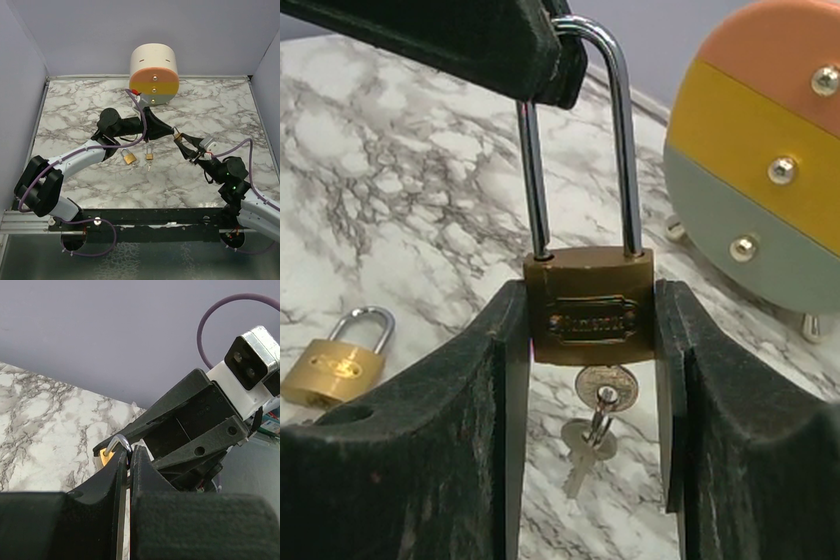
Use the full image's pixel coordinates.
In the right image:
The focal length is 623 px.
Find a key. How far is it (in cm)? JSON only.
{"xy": [604, 387], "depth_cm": 15.0}
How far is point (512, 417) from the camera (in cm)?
11.8
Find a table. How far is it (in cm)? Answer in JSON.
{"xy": [309, 180], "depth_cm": 52.8}
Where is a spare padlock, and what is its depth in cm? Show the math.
Position in the image: (339, 364)
Edge pixels: (296, 403), (394, 321)
Apparent span = √((394 - 296)² + (403 - 321)²) = 128 px
Actual span ≈ 8.1 cm
Depth = focal length · actual span / apparent span = 623 · 8.1 / 128 = 39.4 cm
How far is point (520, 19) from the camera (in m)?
0.122
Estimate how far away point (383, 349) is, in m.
0.414
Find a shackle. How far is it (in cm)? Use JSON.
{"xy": [626, 147], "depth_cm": 14.1}
